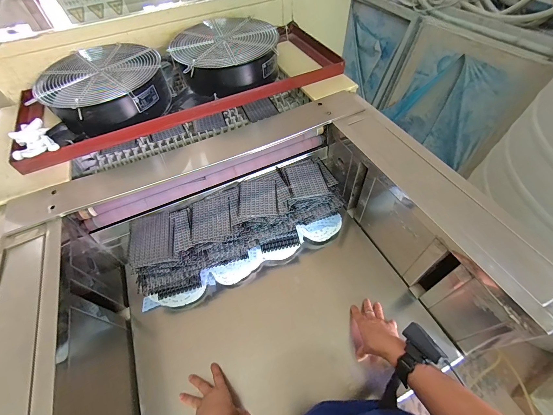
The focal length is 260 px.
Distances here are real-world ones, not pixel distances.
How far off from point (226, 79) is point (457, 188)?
0.653m

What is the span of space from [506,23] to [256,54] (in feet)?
4.342

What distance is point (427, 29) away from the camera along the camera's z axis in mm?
1439

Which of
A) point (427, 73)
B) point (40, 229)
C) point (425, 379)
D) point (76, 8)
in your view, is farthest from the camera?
point (76, 8)

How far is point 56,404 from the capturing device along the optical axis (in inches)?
14.81

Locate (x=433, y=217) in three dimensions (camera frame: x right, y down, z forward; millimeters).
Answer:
(313, 20, 523)

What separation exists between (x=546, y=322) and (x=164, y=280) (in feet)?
2.362

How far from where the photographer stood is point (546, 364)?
3.683 feet

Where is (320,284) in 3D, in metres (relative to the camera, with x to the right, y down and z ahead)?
(0.121, 0.212, 0.718)

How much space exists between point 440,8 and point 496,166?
967mm

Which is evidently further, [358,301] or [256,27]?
[256,27]

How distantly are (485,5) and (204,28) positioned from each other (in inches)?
63.43

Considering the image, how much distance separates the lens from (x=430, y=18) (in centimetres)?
143.0

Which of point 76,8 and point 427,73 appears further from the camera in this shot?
point 76,8

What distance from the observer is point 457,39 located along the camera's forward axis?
1318 millimetres

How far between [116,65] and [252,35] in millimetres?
394

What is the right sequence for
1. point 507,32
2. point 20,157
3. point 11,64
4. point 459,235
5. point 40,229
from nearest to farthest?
point 459,235
point 40,229
point 20,157
point 11,64
point 507,32

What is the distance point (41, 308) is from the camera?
1.502 feet

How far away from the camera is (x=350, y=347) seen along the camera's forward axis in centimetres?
62.5

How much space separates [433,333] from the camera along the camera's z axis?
2.015ft

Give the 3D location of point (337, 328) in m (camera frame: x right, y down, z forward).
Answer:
(0.151, 0.300, 0.650)

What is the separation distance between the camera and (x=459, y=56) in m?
1.344

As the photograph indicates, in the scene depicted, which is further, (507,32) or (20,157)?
(507,32)
